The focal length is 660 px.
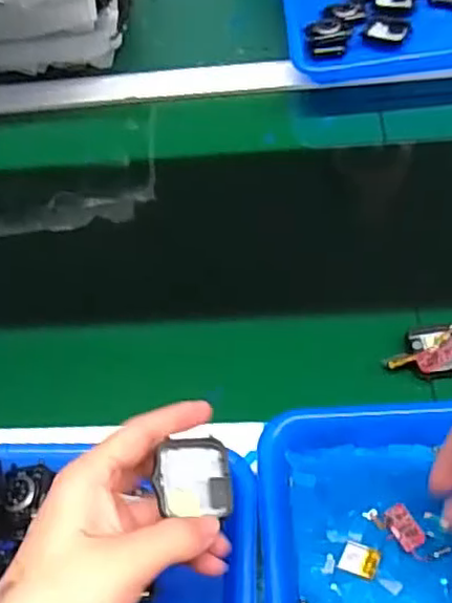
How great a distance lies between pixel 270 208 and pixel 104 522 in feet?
2.97

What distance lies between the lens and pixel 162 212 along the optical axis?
104.4cm

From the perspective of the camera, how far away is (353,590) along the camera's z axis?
1.222 ft

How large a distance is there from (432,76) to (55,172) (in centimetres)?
42.5

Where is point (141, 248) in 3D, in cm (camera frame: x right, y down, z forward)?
(-13.4, -7.5, 104.6)

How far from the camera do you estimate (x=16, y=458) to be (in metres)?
0.43

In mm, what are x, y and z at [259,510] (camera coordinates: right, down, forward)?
(21, 130, 393)

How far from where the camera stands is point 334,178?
1177 millimetres

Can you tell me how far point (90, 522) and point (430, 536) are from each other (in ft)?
0.73

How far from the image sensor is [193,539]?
287 millimetres

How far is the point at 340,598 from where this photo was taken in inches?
14.56

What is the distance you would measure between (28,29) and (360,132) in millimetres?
335

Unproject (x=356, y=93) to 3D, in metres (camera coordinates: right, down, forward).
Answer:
(0.128, -0.199, 0.716)

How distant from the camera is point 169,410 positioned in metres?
0.33

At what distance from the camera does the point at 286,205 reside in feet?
3.78

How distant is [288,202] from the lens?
45.47 inches
